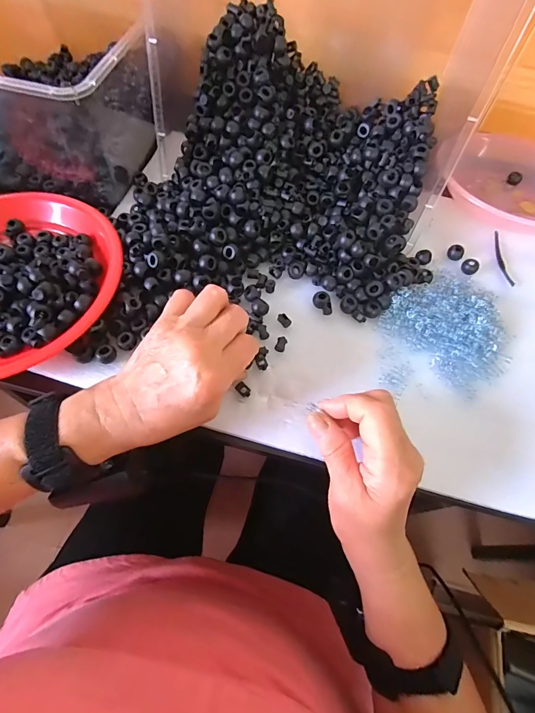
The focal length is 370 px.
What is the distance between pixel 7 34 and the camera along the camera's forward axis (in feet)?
1.669

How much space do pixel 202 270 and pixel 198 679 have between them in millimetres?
322

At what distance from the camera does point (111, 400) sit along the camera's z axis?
0.266 metres

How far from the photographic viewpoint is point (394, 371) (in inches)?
13.87

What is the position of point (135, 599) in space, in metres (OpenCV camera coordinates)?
(-0.120, 0.221, 0.338)

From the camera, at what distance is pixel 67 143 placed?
1.518 ft

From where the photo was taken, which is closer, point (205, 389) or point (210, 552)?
point (205, 389)

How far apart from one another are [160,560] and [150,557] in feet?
0.044

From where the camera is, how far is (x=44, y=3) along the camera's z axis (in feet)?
1.705

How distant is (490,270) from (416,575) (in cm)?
32.7

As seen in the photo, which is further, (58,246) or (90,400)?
(58,246)

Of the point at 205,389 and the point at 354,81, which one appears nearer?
the point at 205,389

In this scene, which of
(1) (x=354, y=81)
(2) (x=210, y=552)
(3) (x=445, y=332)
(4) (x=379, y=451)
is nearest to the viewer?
(4) (x=379, y=451)

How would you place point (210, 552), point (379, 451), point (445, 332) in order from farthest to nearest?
point (210, 552) > point (445, 332) > point (379, 451)

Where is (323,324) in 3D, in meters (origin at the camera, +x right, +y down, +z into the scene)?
(0.056, -0.032, 0.375)

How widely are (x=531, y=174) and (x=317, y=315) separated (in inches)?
14.74

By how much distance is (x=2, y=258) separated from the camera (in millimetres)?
370

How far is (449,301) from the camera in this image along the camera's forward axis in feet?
1.237

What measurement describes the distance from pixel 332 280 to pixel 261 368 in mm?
123

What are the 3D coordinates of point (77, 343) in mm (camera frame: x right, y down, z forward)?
(-171, -12, 334)

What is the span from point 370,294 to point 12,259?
36.0 cm

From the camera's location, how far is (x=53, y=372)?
12.88 inches

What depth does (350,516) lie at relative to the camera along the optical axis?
0.834 feet
